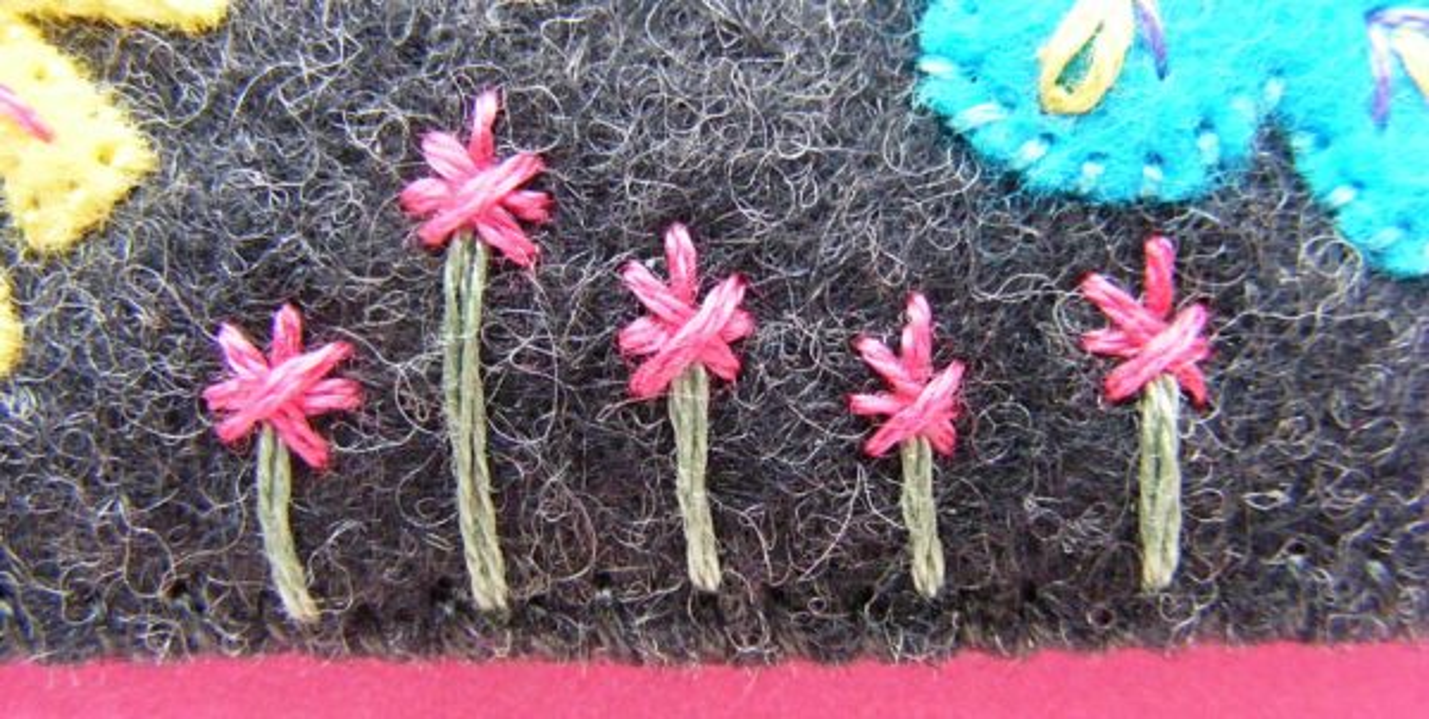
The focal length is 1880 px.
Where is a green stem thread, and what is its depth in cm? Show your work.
Position in the image: (472, 424)
Edges: (458, 239), (482, 610)
Size in pixels = √((482 - 458)² + (610 - 239)²) = 372 px
Actual size ≈ 1.6 cm
Depth = focal length × actual size / size in pixels = 1880 × 1.6 / 372 = 8.1 cm
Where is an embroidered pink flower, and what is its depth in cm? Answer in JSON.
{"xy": [477, 189], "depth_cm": 8.0}
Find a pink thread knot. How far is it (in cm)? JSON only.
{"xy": [682, 320], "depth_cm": 8.1}
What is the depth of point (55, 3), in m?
0.081
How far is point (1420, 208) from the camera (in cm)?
8.1
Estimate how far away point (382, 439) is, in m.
0.083
